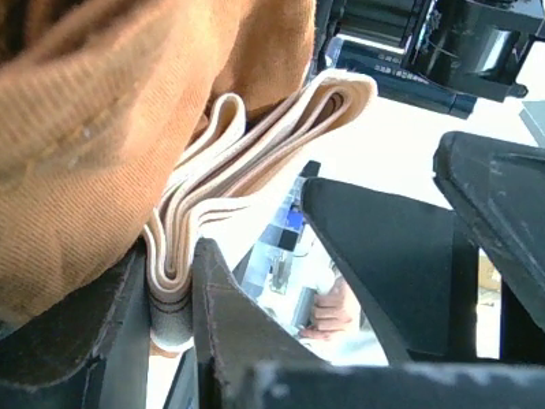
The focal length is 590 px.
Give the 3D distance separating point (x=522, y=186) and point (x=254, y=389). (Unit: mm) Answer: I get 136 millimeters.
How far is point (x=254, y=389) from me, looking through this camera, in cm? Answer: Looks like 3.4 centimeters.
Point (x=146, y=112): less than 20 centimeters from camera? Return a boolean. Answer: True
